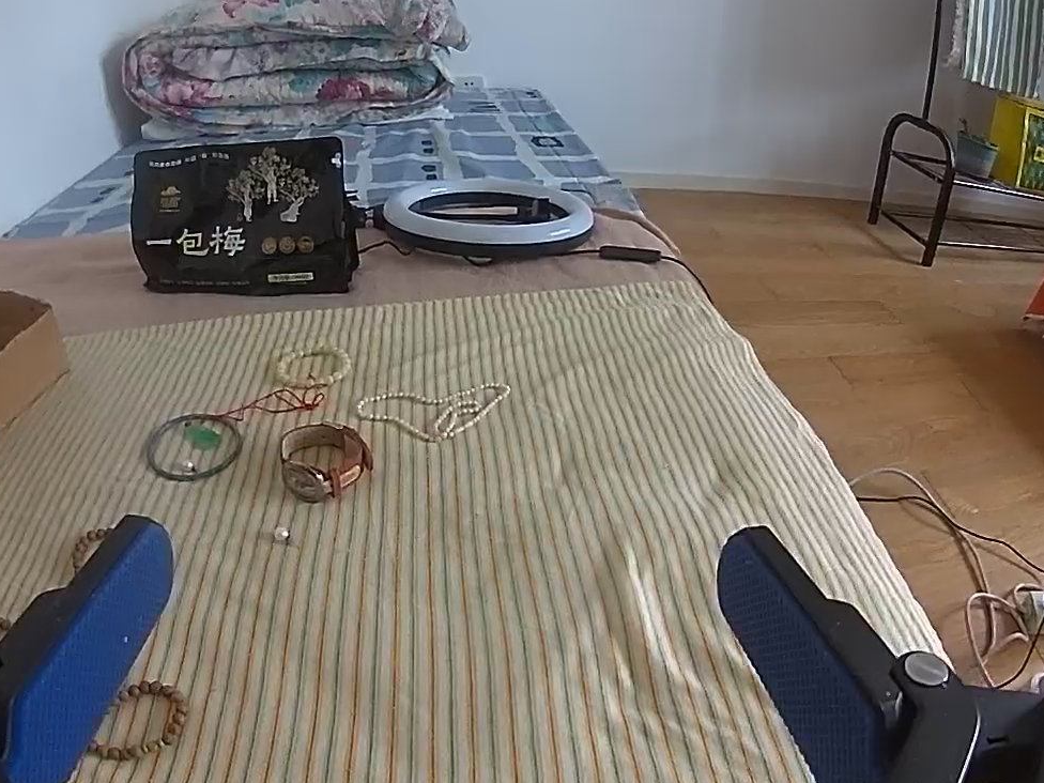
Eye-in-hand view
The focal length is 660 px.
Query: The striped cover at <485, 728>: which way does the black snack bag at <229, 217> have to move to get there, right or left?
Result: right
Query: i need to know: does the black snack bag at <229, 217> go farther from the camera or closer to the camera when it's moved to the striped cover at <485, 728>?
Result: closer
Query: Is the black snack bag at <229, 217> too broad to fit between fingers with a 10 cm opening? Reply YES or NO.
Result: YES
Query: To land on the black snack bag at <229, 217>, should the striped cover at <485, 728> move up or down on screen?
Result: up
